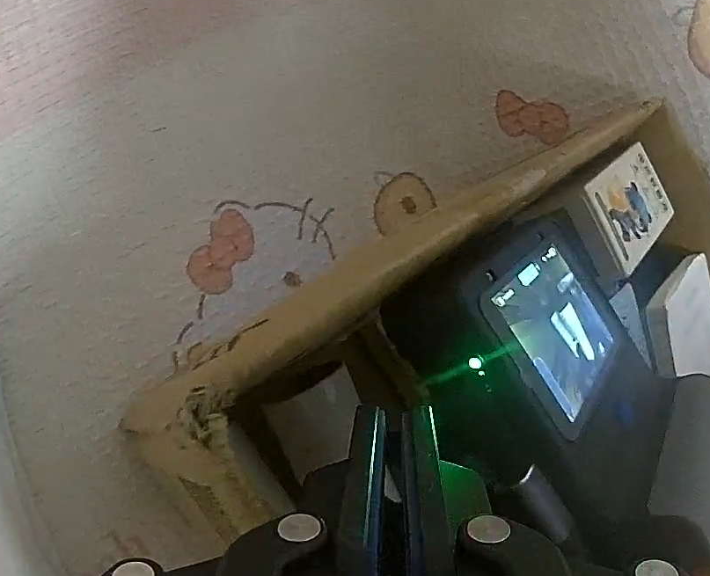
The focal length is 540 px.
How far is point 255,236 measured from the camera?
12.47 inches

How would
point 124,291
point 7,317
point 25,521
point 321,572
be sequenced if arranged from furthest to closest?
point 124,291
point 7,317
point 25,521
point 321,572

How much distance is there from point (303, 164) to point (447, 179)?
114 mm

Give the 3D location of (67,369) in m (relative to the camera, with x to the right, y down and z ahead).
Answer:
(-0.148, 0.042, 0.247)

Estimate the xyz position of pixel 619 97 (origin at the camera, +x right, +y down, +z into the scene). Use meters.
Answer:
(0.158, -0.115, 0.283)

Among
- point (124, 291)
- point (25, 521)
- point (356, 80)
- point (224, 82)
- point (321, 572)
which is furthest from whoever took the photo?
point (356, 80)

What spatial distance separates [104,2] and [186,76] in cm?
7.3

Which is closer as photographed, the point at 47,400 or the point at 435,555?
the point at 435,555

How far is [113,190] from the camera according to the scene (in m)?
0.28

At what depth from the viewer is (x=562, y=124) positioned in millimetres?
327

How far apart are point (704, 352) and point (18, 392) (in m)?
0.37

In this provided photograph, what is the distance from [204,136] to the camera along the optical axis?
12.24 inches

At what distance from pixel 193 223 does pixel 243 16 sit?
0.482 ft

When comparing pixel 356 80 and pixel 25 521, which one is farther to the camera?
pixel 356 80

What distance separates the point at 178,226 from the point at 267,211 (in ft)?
0.19

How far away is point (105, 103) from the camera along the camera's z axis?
281 mm

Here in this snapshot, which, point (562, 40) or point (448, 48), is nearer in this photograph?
point (562, 40)

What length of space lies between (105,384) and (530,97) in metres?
0.32

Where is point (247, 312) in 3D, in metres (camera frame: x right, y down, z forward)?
(-0.062, 0.014, 0.306)

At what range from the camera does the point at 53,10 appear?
0.24 meters

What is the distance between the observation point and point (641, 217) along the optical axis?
242mm

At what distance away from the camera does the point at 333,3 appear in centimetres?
35.6

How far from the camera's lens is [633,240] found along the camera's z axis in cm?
23.2
